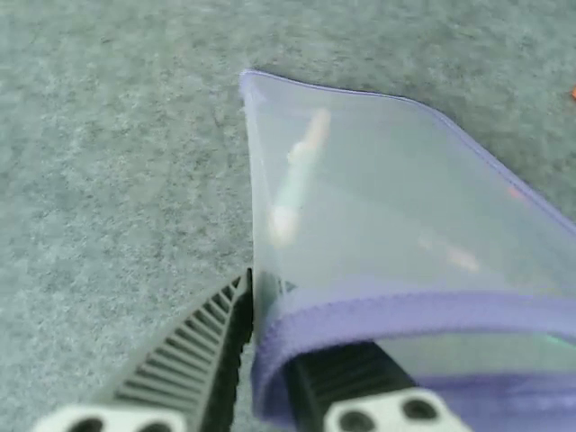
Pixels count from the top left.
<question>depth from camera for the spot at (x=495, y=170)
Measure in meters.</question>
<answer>around 0.274m</answer>
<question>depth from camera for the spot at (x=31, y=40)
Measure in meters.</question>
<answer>around 0.265m</answer>
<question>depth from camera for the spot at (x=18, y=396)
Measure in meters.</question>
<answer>around 0.260m</answer>
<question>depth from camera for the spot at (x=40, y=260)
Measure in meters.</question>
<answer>around 0.263m</answer>
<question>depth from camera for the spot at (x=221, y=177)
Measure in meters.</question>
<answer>around 0.271m</answer>
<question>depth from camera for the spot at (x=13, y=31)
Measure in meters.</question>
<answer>around 0.265m</answer>
